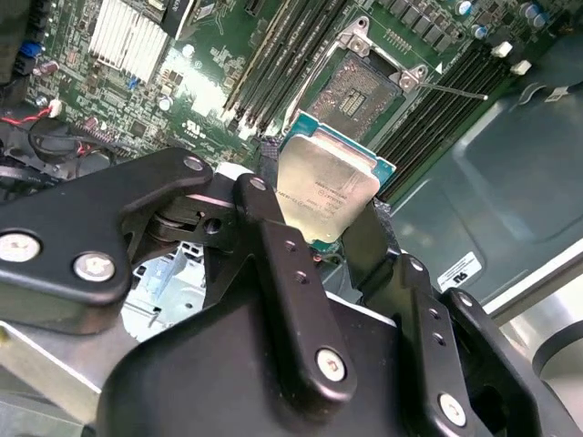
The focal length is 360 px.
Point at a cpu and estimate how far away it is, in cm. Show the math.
Location: (325, 188)
Opposite edges: (278, 158), (362, 211)
Size in pixels = √((362 − 278)² + (211 − 158)²) = 99 px
Actual size ≈ 4.2 cm
Distance from the camera = focal length × actual size ÷ size in pixels = 360 × 4.2 ÷ 99 = 15.3 cm
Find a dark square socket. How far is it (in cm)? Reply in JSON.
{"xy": [364, 86], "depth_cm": 26.9}
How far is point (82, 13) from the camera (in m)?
0.247
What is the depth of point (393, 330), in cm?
9.1
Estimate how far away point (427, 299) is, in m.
0.099
